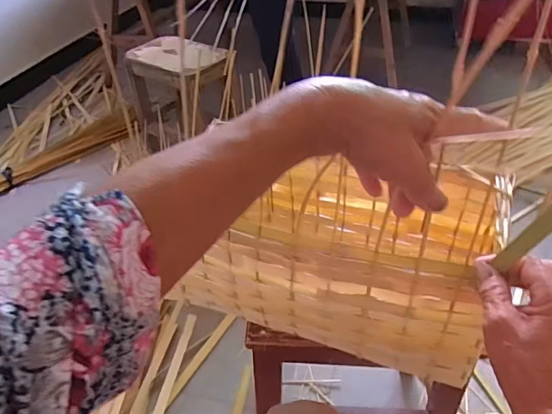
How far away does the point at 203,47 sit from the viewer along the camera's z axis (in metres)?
1.43

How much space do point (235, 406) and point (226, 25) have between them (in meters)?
1.13

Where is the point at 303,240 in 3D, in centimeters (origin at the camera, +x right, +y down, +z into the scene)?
(2.8, 3.4, 45.2)

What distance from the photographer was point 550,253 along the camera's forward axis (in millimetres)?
1178

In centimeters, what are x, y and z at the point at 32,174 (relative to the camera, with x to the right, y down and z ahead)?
(-87.4, -11.8, 159.9)

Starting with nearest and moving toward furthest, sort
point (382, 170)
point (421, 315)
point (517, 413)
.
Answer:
point (382, 170) < point (517, 413) < point (421, 315)

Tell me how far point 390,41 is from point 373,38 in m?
0.07

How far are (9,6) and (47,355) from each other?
225.8 centimetres

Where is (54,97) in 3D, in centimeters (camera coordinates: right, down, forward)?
(-100.5, -49.7, 202.2)

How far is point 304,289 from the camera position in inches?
19.63

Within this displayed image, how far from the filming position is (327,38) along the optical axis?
6.034 ft

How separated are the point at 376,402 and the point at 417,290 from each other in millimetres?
594

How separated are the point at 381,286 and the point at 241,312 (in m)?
0.22

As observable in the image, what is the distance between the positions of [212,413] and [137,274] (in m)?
0.81

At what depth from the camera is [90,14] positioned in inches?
82.90

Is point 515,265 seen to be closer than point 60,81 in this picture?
Yes

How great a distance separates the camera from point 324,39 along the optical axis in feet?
6.06

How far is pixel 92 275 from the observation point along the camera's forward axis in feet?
0.57

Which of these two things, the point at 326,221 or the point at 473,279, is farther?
the point at 326,221

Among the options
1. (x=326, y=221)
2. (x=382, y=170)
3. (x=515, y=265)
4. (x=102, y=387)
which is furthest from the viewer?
(x=326, y=221)

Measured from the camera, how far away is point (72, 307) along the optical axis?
0.567ft

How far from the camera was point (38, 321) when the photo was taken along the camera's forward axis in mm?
168
